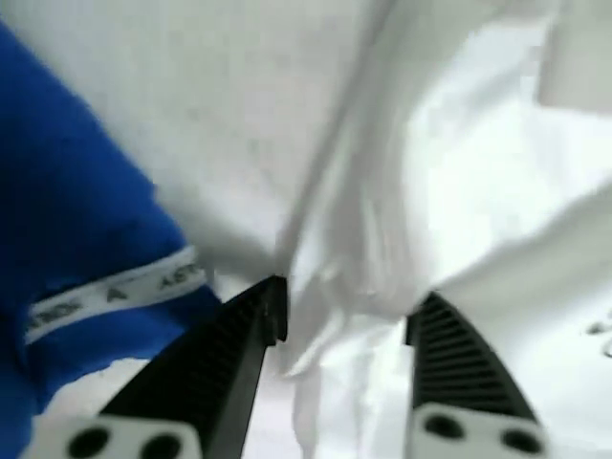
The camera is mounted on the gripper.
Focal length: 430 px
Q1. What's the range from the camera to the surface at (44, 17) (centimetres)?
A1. 9.5 centimetres

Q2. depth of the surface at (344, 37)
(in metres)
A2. 0.098 metres

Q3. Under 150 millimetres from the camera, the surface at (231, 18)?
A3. yep

